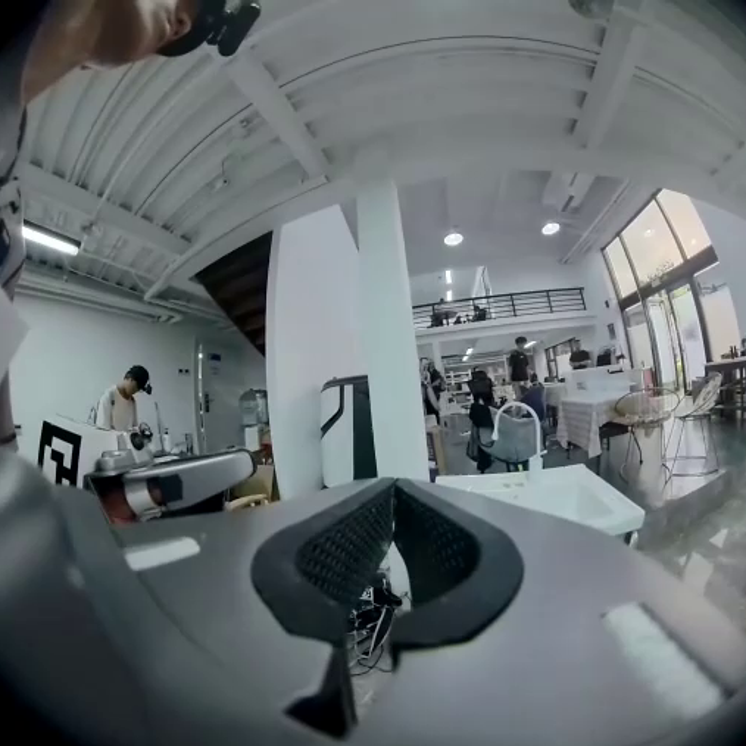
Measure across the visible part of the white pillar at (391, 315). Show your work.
True size ≈ 24.5 cm
Edge pixels: (360, 319), (411, 313)
Size in the image = √((411 − 360)² + (319 − 313)²) = 51 px
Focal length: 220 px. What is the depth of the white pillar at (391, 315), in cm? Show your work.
Depth = focal length × true size ÷ size in the image = 220 × 24.5 ÷ 51 = 105.7 cm
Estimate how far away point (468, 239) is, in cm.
588.6
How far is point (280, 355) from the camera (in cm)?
147.2
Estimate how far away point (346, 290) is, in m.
2.935
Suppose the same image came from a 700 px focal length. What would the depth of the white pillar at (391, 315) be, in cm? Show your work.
Depth = focal length × true size ÷ size in the image = 700 × 24.5 ÷ 51 = 336.3 cm
